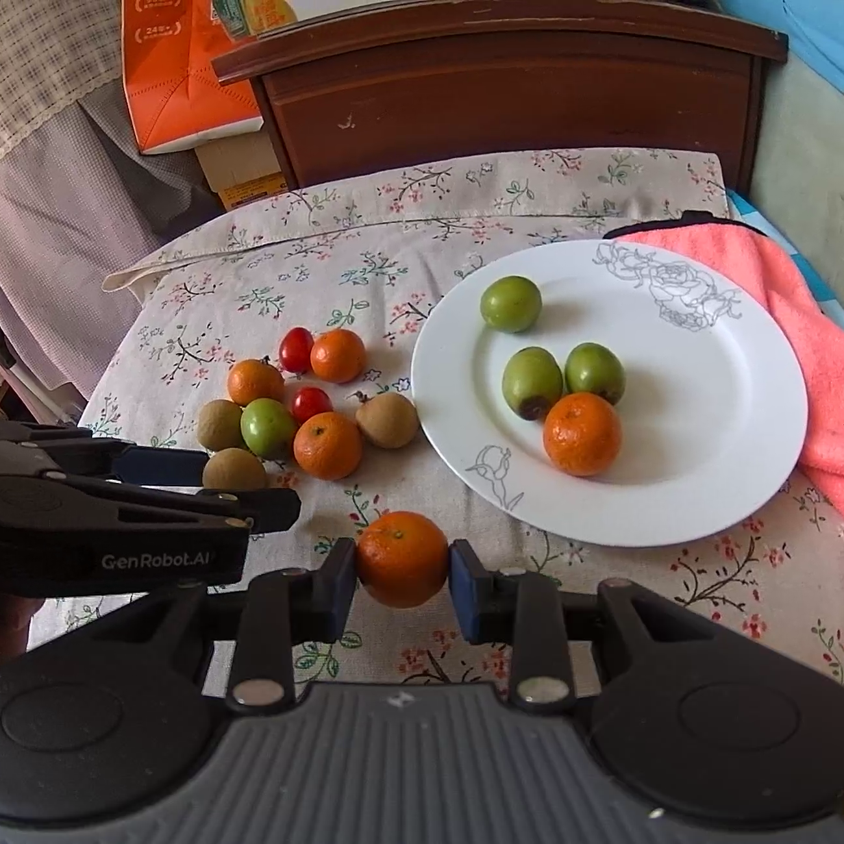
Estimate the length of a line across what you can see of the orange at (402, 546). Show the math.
Actual size ~ 2.8 cm
Edge pixels: (402, 511), (402, 608)
Size in the image = 608 - 511 = 97 px
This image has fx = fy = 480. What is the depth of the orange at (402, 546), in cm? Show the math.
Distance from the camera = focal length * actual size / size in the image = 480 * 2.8 / 97 = 13.9 cm
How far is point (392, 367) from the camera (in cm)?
26.2
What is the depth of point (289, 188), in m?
0.412
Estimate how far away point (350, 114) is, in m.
0.340
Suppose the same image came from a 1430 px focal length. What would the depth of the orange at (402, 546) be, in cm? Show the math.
Distance from the camera = focal length * actual size / size in the image = 1430 * 2.8 / 97 = 41.3 cm
